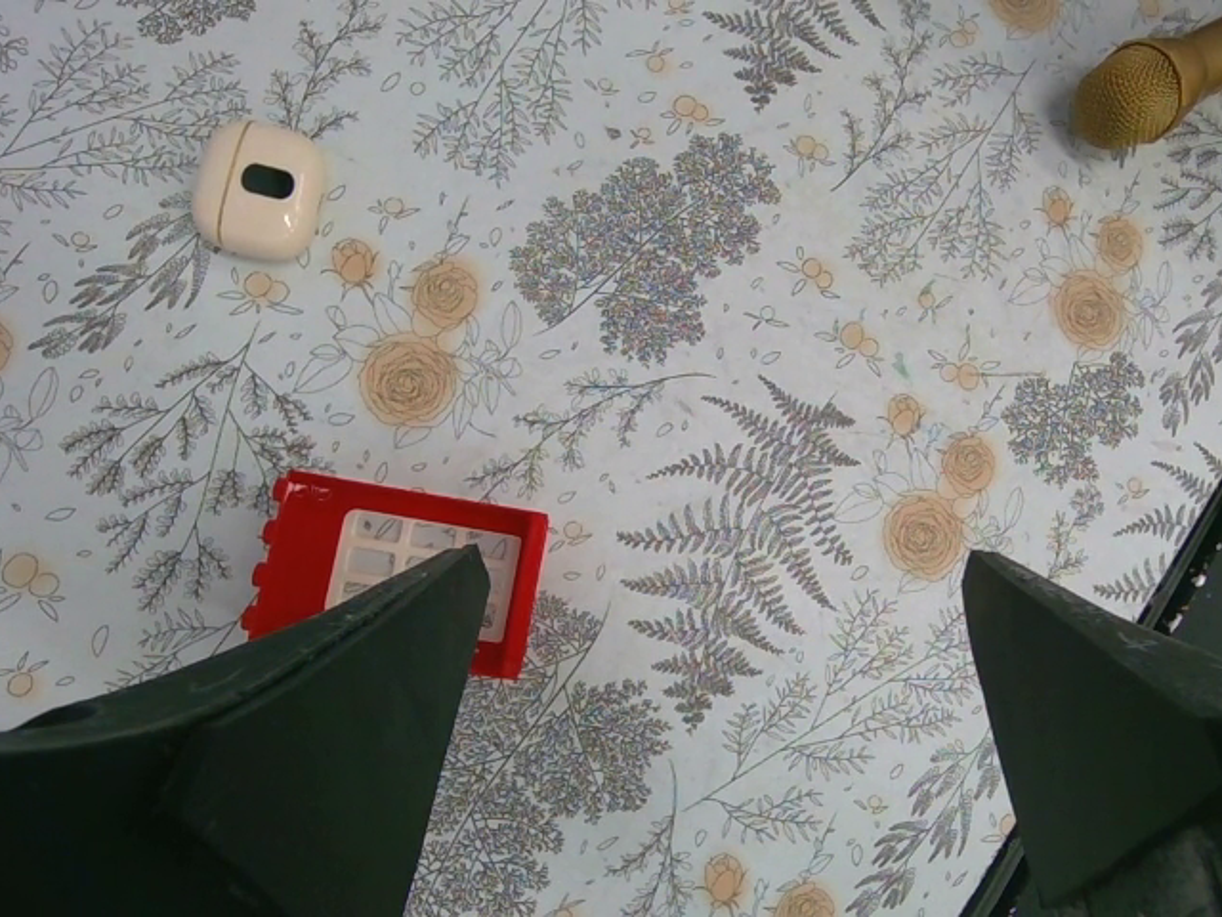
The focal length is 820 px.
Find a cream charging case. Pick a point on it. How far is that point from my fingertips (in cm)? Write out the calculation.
Where the fingertips would meet: at (719, 571), depth ≈ 14.9 cm
Cream charging case: at (264, 170), depth ≈ 31.9 cm
Forward = object depth - fingertip depth = 31.9 - 14.9 = 17.0 cm
Right of the fingertips ≈ -18.1 cm
Down from the fingertips ≈ -13.5 cm
Total distance = √(forward² + right² + down²) = √(17.0² + (-18.1)² + (-13.5)²) = 28.3 cm
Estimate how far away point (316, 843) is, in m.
0.090
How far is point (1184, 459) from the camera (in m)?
0.414
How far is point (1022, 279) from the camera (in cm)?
40.8
